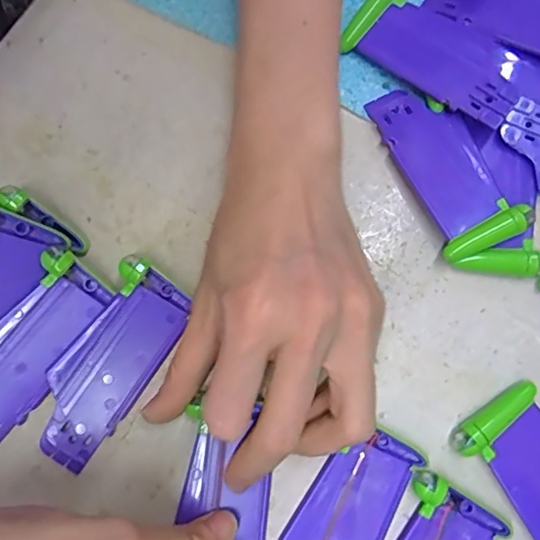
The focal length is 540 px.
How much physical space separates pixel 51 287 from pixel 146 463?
0.290 ft

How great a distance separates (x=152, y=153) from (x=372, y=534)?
201mm

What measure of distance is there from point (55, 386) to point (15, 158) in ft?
0.371

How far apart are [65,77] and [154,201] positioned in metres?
0.080

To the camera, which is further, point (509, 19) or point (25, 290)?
point (509, 19)

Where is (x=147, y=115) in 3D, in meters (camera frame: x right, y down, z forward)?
(-0.061, -0.077, 0.269)

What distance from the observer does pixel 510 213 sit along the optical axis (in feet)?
0.797

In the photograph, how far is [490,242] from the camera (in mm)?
245

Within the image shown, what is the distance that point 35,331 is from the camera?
23.9 centimetres

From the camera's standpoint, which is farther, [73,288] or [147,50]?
[147,50]

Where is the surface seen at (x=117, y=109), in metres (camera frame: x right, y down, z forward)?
(-0.076, -0.081, 0.270)

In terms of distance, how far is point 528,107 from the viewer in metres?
0.250

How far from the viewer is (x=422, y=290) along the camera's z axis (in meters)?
0.252

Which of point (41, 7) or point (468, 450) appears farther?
point (41, 7)

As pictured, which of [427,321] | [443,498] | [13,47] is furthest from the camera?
[13,47]

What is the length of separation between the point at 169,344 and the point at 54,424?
2.33 inches

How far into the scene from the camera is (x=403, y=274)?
0.253 meters

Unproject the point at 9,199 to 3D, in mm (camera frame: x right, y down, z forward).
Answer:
(-116, -31, 241)

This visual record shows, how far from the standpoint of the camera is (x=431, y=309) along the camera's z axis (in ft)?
0.821

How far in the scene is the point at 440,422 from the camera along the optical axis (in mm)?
241

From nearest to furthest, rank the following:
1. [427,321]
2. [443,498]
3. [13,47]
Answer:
[443,498] → [427,321] → [13,47]

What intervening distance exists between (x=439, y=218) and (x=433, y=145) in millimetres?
37

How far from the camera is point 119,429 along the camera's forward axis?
0.786ft
